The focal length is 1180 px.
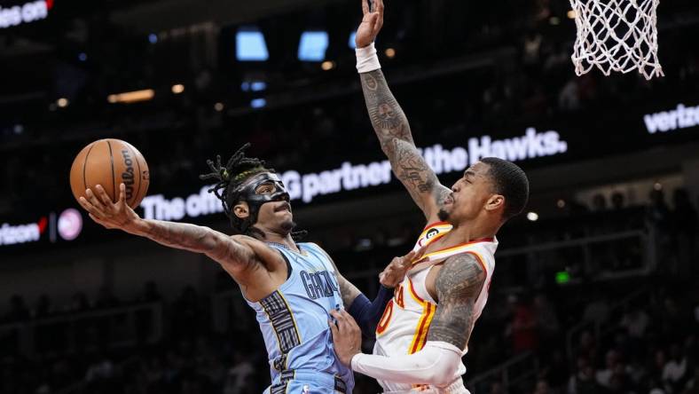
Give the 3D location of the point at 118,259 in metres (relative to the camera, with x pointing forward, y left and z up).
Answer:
(22.38, 4.37, -1.18)

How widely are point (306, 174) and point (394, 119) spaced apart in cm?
1069

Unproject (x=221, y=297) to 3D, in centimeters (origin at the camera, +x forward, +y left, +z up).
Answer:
(1830, 198, -156)

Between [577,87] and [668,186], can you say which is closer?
[577,87]

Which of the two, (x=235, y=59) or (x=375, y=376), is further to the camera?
(x=235, y=59)

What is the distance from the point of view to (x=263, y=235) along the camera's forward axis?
6.20 m

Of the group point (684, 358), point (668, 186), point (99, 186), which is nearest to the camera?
point (99, 186)

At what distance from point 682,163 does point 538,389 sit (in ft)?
22.1

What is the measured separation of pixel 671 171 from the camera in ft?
62.7

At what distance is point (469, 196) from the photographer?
18.9 feet

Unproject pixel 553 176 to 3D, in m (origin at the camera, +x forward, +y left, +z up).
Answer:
(18.52, -3.20, 0.33)

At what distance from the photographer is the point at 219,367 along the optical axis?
1614 cm

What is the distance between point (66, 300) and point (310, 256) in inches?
680

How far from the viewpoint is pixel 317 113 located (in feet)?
66.1

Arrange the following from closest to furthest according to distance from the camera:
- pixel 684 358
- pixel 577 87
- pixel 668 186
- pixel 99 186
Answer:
1. pixel 99 186
2. pixel 684 358
3. pixel 577 87
4. pixel 668 186

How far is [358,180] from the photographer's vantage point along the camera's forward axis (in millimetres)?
17109

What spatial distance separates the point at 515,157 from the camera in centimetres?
1595

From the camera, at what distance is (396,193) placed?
679 inches

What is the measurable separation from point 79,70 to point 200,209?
15.9 ft

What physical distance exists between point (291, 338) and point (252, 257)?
466 mm

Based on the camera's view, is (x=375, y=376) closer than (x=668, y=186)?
Yes

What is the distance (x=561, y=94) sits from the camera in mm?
16219

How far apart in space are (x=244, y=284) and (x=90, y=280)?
1693 centimetres
